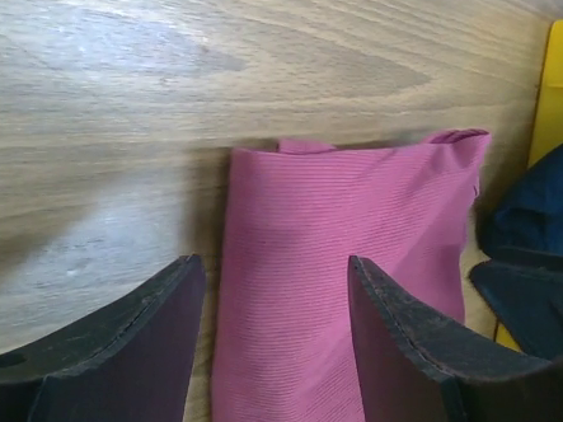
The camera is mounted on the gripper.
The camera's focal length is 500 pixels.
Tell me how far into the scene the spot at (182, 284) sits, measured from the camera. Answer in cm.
Seen from the camera, the spot at (182, 284) lies at a depth of 11.9 centimetres.

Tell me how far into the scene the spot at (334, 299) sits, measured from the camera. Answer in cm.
Seen from the camera, the spot at (334, 299) lies at a depth of 20.9 centimetres.

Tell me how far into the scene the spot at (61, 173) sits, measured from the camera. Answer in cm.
Seen from the camera, the spot at (61, 173) lies at a depth of 16.0 centimetres.

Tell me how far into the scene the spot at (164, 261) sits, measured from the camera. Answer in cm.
Seen from the camera, the spot at (164, 261) lies at a depth of 19.3 centimetres.

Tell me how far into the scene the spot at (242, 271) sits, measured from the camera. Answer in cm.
Seen from the camera, the spot at (242, 271) lies at a depth of 19.0 centimetres.

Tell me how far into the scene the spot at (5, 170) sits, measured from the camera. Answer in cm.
Seen from the camera, the spot at (5, 170) lies at a depth of 14.9 centimetres.

